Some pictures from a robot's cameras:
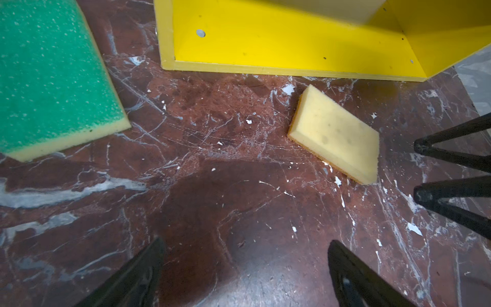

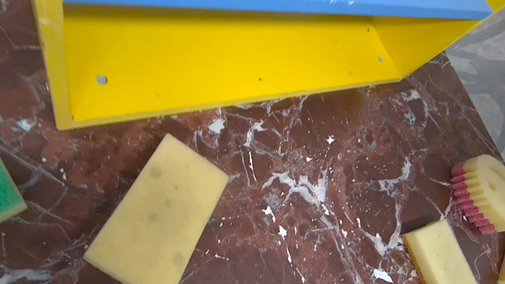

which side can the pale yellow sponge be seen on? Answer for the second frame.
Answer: Left
